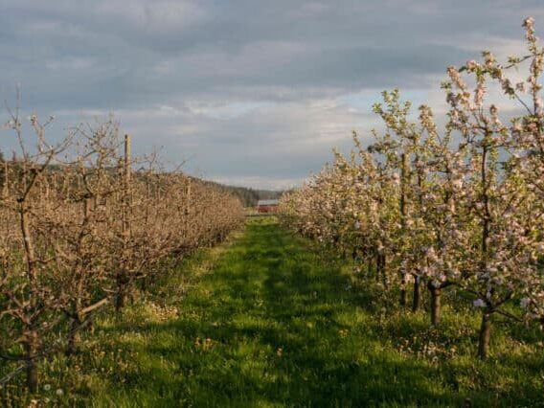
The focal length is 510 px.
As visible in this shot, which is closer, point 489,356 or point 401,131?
point 489,356

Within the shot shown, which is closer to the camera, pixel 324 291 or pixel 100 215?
pixel 100 215

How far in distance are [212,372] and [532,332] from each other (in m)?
5.77

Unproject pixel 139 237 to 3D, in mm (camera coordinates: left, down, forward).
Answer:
(2985, 744, 11419)

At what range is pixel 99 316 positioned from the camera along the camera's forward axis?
35.5ft

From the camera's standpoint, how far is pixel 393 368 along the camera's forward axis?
737cm

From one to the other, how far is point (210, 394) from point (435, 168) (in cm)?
483

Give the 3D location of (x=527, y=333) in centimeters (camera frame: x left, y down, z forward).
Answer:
(-457, 232, 903)

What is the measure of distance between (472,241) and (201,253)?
16994mm

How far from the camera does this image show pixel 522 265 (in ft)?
20.0

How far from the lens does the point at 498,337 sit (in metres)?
8.61

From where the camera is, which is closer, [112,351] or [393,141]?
[112,351]

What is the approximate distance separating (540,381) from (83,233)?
6598mm

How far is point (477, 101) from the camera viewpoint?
727 centimetres

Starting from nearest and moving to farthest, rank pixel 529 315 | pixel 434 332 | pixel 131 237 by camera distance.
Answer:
pixel 529 315, pixel 434 332, pixel 131 237

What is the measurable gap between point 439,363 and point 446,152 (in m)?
3.25

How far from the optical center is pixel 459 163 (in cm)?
793

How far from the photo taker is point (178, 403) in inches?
250

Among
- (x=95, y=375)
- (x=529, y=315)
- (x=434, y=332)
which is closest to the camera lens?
(x=529, y=315)

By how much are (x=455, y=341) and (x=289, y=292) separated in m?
5.46

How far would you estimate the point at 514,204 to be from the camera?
7585 millimetres

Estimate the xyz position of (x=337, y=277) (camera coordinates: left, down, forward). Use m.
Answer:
(-1.97, 2.20, 15.21)

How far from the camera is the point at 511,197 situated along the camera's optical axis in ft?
25.3
